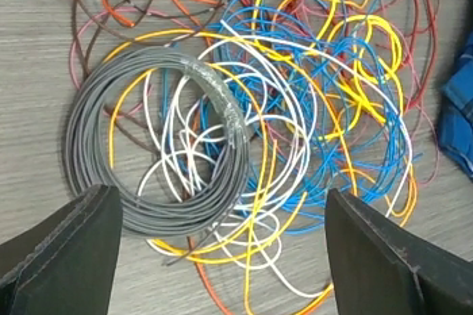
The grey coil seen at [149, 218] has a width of 4.6 inches.
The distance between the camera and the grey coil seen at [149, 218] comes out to 12.7 inches.
